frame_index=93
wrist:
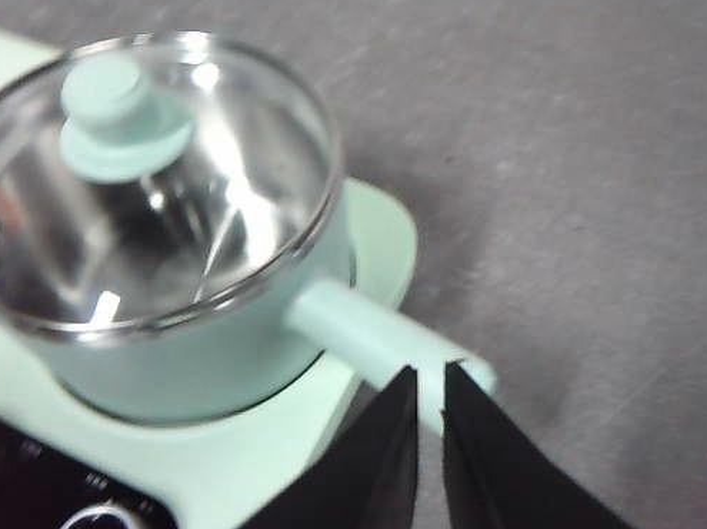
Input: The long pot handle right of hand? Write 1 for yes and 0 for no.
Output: 0
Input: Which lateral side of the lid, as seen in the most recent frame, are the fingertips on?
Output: right
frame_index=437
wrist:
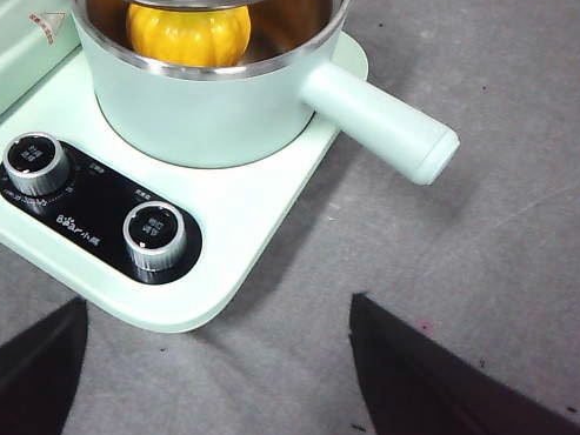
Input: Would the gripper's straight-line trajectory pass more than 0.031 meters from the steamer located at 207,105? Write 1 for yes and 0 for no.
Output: 0
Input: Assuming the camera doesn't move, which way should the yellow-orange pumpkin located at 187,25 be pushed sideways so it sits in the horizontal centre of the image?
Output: right
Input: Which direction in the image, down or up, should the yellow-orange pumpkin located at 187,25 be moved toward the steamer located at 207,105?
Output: down
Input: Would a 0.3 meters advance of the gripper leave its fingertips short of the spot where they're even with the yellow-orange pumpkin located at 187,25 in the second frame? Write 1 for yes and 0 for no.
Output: 0
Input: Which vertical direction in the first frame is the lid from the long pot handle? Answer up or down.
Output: up
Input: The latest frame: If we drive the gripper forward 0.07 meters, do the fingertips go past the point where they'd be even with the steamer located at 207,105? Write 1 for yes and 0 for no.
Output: 0
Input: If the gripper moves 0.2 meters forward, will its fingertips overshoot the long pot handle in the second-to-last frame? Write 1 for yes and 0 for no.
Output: 1
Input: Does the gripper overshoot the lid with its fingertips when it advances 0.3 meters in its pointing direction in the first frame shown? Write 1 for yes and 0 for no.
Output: 1
